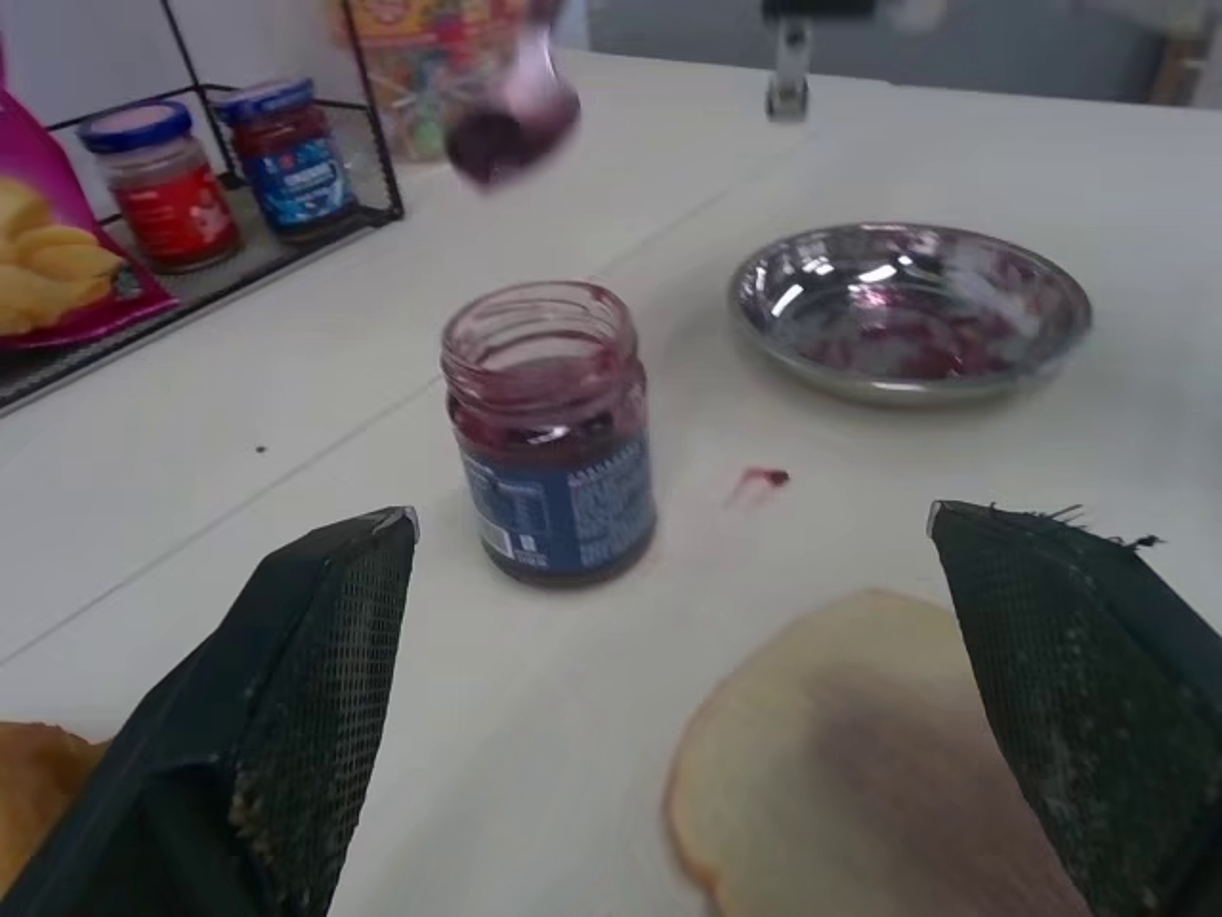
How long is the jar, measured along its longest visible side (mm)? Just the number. 90
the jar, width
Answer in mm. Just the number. 51
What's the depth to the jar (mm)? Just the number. 200
